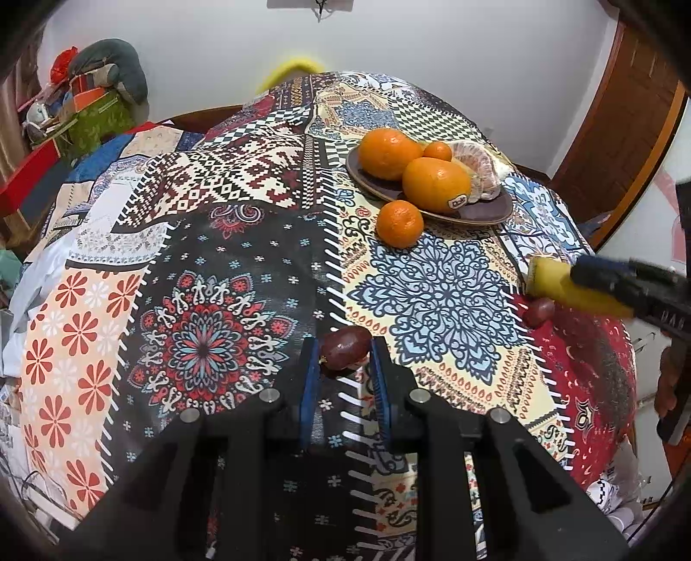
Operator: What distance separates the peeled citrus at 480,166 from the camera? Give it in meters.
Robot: 0.260 meters
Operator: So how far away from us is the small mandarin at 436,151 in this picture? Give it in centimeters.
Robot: 23.6 centimeters
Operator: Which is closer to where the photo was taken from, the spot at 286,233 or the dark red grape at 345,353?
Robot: the dark red grape at 345,353
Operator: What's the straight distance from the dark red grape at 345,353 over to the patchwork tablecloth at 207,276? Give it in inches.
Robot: 3.8 inches
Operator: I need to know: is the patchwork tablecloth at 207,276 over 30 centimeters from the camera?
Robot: no
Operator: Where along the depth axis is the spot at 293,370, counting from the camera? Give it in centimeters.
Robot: 9.6 centimeters
